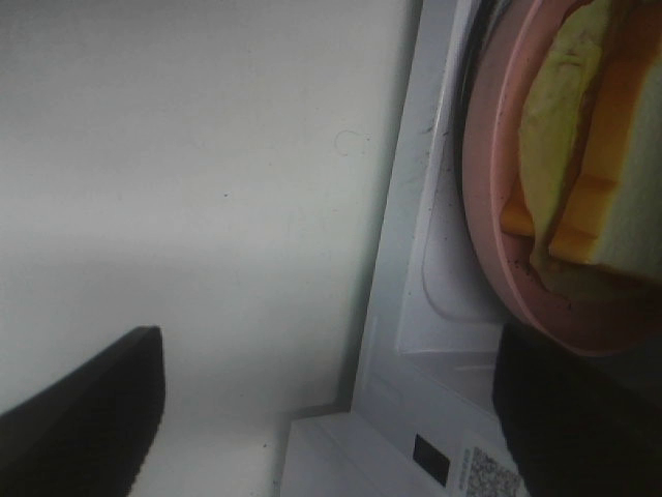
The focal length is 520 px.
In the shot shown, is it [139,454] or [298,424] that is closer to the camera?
[139,454]

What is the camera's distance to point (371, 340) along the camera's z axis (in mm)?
249

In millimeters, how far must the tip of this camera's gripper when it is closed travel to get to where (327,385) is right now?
181

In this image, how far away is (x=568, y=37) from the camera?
238 mm

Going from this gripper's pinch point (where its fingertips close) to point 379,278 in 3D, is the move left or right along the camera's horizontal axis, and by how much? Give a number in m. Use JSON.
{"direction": "right", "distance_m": 0.024}

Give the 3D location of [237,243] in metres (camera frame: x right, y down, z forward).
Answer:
(-0.047, 0.008, 0.257)

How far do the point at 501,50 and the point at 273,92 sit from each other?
0.11 m

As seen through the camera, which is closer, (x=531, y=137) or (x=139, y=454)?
(x=139, y=454)

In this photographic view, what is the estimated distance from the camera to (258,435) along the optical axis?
27.6 cm

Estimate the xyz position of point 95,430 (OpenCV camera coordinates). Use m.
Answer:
(-0.039, 0.034, 0.087)

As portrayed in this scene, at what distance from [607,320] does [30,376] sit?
278 mm

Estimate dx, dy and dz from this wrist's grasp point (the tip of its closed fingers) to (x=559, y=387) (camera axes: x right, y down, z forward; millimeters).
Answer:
(41, -3, -27)

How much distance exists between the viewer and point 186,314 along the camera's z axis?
0.25 m

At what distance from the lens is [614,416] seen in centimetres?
8.0

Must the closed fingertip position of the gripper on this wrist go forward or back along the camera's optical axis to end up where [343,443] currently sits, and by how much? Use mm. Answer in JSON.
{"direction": "forward", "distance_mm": 112}

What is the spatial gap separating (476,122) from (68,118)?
0.17m

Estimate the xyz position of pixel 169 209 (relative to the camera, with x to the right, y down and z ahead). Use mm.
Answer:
(-75, -9, 240)

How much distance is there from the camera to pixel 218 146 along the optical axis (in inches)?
9.75

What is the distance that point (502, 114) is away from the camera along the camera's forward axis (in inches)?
9.24

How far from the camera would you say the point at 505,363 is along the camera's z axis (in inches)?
4.58

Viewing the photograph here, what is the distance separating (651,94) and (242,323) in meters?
0.21

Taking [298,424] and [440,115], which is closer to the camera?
[440,115]

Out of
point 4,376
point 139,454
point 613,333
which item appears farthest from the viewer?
point 613,333

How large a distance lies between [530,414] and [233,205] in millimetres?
180

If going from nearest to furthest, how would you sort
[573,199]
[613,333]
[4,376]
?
[4,376] < [573,199] < [613,333]

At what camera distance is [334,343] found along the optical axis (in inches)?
11.44

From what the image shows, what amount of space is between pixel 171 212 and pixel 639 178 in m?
0.21
